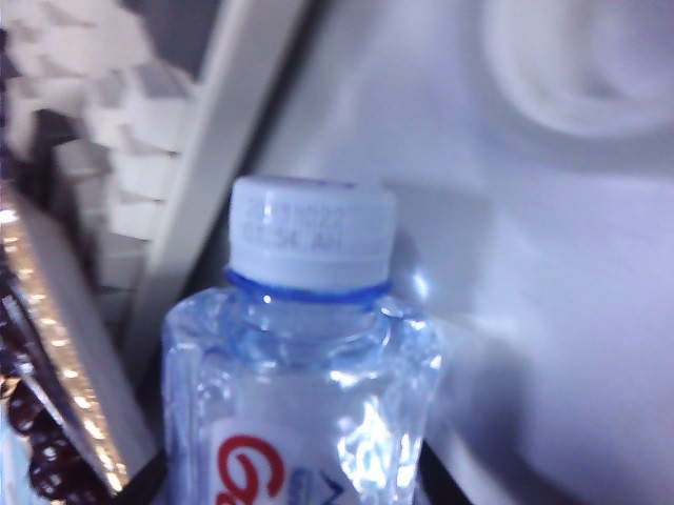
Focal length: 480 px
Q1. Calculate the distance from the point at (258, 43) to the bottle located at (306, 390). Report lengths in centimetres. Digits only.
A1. 7.4

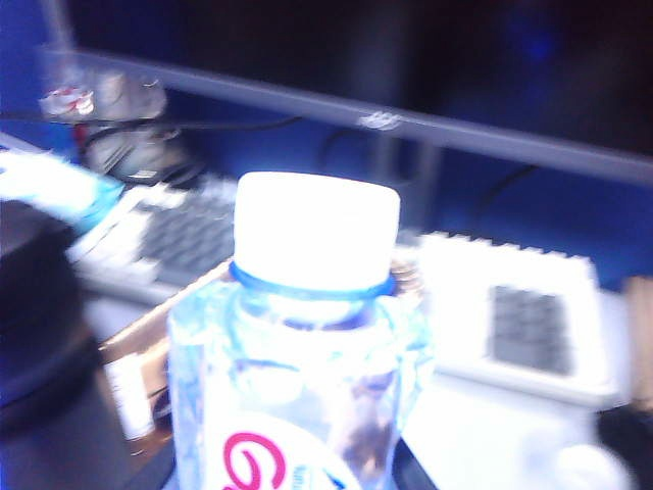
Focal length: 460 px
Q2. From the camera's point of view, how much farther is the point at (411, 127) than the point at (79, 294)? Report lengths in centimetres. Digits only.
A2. 19.9

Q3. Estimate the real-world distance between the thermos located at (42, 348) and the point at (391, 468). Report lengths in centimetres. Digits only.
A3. 10.1

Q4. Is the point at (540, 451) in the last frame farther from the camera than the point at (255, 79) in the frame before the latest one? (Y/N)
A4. Y

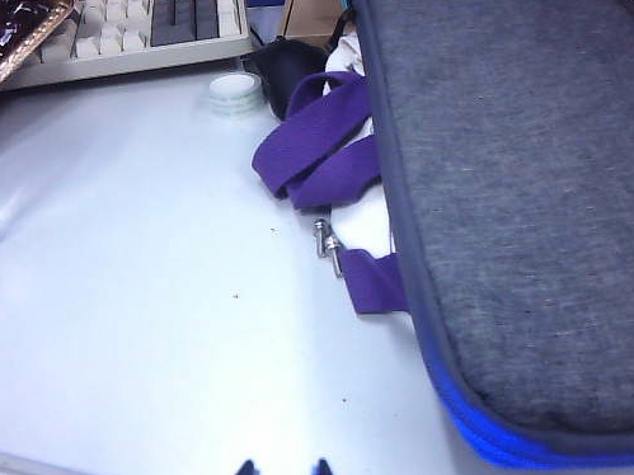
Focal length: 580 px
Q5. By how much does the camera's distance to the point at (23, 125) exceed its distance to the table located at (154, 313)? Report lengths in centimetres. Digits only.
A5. 16.2

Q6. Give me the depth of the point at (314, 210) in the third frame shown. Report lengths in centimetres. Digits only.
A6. 34.9

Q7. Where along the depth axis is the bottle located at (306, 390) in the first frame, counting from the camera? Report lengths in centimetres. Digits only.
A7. 7.3

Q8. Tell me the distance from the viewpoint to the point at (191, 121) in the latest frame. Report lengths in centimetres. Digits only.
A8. 44.7

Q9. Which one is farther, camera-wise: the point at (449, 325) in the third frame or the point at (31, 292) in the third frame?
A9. point at (31, 292) in the third frame

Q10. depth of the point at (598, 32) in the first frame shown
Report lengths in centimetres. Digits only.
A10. 7.1

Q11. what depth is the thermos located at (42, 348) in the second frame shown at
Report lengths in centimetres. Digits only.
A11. 12.8

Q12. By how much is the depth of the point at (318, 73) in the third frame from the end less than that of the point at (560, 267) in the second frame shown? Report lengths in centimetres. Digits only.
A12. 28.6

